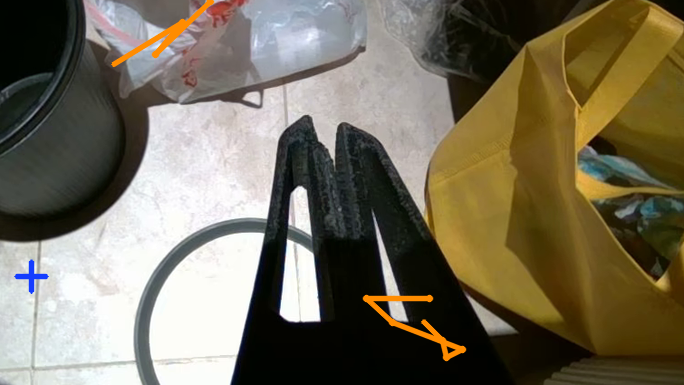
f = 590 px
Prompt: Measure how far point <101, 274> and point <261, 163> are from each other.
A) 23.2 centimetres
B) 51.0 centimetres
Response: A)

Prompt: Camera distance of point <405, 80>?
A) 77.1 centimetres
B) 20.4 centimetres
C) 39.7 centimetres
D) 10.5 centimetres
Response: A)

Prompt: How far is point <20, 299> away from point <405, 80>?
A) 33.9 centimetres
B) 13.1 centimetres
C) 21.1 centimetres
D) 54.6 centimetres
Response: D)

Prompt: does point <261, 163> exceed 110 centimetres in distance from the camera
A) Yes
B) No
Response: B)

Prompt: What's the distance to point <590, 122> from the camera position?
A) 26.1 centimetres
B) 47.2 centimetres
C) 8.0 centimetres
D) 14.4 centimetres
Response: B)

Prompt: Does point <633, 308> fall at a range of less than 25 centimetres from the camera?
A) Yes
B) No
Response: B)

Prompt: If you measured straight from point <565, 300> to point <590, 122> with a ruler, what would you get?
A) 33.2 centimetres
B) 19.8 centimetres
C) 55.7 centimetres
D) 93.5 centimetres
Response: B)

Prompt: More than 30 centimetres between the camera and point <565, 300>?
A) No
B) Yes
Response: B)

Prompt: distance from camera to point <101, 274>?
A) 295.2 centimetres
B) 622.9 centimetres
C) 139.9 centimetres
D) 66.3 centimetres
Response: D)

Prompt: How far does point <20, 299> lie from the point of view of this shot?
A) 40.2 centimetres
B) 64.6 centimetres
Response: B)

